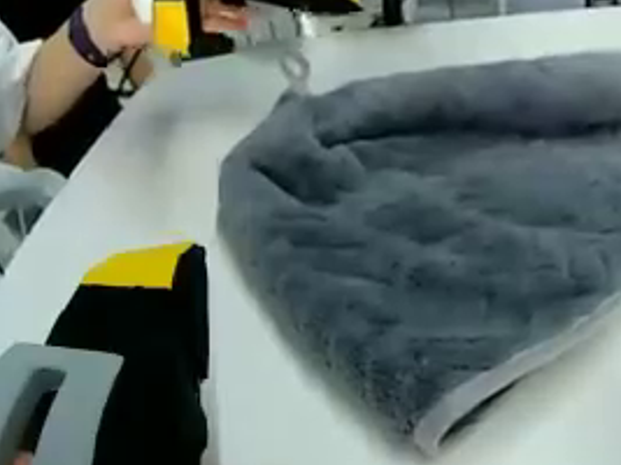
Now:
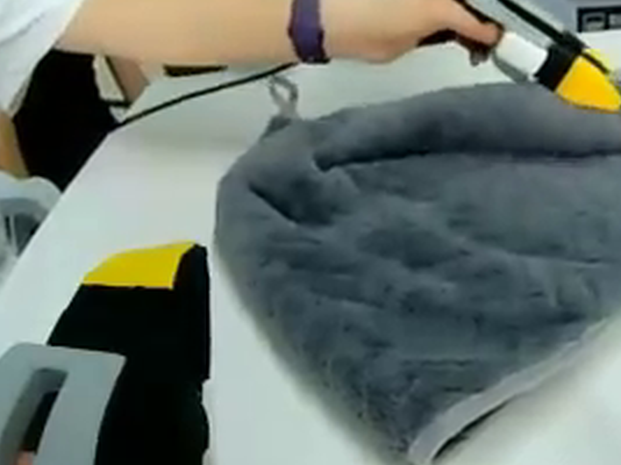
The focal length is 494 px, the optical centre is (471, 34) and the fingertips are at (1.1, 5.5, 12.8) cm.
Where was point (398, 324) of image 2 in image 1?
[406, 300]
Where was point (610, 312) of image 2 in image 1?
out of view
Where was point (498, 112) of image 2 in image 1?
[505, 89]
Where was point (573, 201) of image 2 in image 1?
[585, 171]
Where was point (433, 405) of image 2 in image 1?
[440, 384]
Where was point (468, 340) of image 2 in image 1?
[478, 316]
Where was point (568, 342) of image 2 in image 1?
[581, 317]
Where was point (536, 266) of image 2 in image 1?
[547, 237]
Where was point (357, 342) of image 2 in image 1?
[361, 320]
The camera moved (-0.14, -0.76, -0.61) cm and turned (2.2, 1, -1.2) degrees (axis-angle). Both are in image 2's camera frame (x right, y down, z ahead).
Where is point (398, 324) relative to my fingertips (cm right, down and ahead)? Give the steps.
Match in image 1: (406, 300)
Lens distortion: too large to triangulate
Estimated depth ≈ 16.5 cm
Right of the camera ≈ -2.8 cm
Down from the camera ≈ 11.2 cm
From the fingertips = (right, down, depth) − fingertips = (-2.8, 11.2, 16.5) − (1.1, 5.5, 12.8) = (-3.9, 5.7, 3.7) cm
Would closing now pinch that exact spot? no
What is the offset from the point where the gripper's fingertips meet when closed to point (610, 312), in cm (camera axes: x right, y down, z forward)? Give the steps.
Match in image 1: out of view, so can't triangulate
Estimated depth ≈ 17.5 cm
Right of the camera ≈ 5.7 cm
Down from the camera ≈ 11.5 cm
From the fingertips = (right, down, depth) − fingertips = (5.7, 11.5, 17.5) − (1.1, 5.5, 12.8) = (4.6, 6.0, 4.7) cm
Would closing now pinch that exact spot? no
